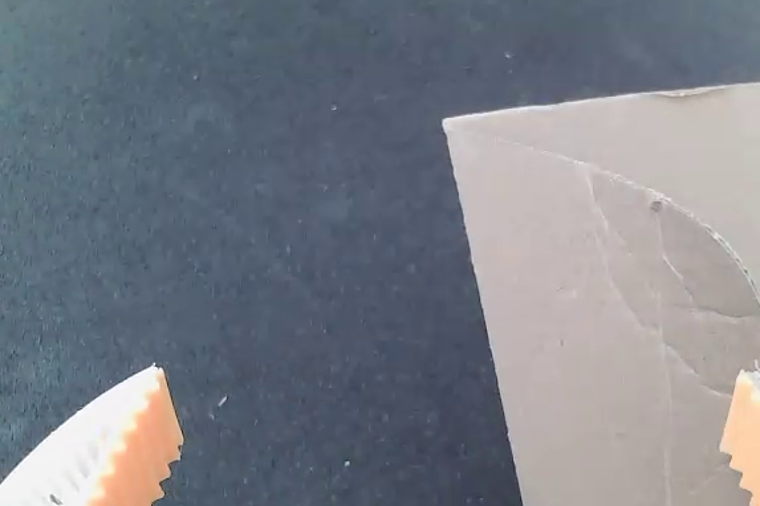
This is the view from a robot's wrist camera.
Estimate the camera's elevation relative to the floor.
28.0 cm
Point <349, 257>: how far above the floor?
0.0 cm
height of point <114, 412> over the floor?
16.1 cm
